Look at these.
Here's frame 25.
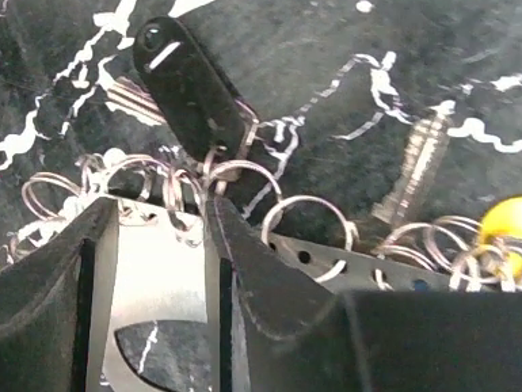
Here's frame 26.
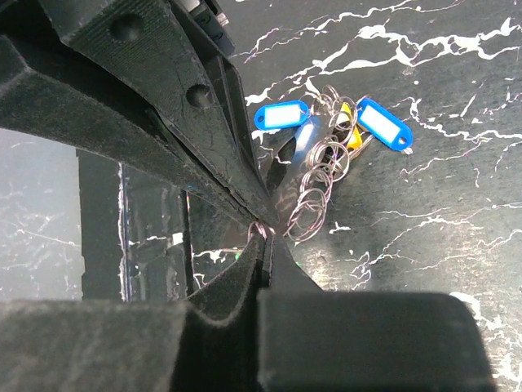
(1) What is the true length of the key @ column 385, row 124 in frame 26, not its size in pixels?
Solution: Around 4.7cm, longest side.
